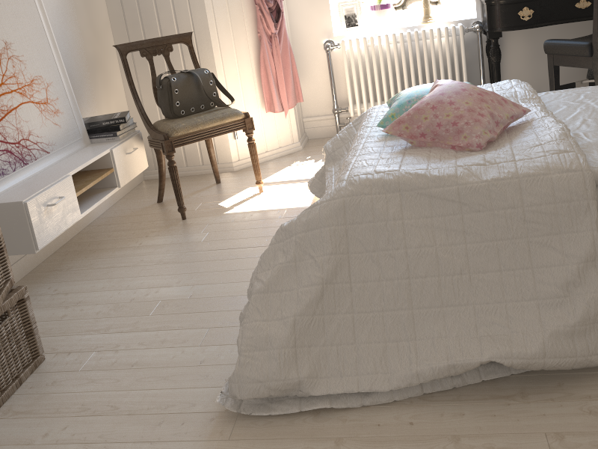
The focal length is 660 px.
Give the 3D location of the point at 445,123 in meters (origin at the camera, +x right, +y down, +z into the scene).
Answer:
(0.47, -0.32, 2.06)

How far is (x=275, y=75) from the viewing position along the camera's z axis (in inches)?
162

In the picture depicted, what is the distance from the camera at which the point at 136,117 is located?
4107 millimetres

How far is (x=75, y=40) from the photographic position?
3.50 metres

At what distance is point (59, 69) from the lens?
3.14 meters

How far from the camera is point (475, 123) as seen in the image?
6.59ft

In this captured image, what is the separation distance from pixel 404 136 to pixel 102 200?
5.09 feet

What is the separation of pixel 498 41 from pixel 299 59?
1.33 meters

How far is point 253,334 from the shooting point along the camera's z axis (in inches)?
71.4

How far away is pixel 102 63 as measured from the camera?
380 centimetres

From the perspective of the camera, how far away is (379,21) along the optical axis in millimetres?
4309

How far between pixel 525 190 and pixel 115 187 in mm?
2079

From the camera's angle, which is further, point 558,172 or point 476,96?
point 476,96

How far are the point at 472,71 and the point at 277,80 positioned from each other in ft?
4.30

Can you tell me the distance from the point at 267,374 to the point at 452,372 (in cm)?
47

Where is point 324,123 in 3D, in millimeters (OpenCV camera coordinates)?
(176, -706, 4584)

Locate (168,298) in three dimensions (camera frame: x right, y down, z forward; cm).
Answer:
(-49, 27, 255)

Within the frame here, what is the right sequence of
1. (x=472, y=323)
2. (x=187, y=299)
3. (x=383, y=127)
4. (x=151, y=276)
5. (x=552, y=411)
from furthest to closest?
1. (x=151, y=276)
2. (x=187, y=299)
3. (x=383, y=127)
4. (x=472, y=323)
5. (x=552, y=411)

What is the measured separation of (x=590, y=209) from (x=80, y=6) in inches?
116

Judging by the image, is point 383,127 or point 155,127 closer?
point 383,127

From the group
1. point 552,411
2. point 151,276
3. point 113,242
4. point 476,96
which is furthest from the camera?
point 113,242

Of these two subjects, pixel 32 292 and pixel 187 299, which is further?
pixel 32 292

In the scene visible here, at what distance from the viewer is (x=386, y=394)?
1768mm
